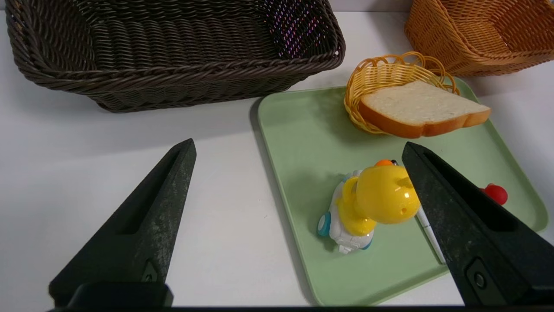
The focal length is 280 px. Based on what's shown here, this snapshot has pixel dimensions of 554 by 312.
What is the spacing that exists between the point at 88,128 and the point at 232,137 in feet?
0.516

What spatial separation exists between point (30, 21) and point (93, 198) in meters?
0.160

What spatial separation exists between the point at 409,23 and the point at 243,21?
0.298 m

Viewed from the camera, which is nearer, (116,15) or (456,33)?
(116,15)

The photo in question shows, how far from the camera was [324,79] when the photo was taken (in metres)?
0.416

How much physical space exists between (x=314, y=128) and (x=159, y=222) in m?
0.307

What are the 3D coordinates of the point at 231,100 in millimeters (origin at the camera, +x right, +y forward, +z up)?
(-58, 360, 73)

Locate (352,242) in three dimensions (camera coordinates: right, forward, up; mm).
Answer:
(79, 287, -87)

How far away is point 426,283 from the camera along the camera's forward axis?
1.051 ft

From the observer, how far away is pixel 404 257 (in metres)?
0.325

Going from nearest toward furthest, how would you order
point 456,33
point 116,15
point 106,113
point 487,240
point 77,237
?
point 487,240
point 77,237
point 106,113
point 116,15
point 456,33

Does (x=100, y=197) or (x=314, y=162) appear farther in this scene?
(x=314, y=162)

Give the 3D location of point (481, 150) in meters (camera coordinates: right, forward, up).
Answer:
(0.320, 0.432, 0.011)

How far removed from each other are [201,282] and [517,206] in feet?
1.471

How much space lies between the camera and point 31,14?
0.226m

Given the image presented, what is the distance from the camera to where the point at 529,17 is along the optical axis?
534mm

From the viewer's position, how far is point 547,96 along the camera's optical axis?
542mm

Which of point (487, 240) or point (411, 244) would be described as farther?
point (411, 244)

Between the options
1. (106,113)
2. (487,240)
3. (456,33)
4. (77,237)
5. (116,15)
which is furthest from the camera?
(456,33)

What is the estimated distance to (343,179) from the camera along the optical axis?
32.3 cm

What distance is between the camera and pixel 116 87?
0.731 ft

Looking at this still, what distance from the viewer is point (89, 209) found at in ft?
0.885

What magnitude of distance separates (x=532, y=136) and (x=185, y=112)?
57.4 centimetres
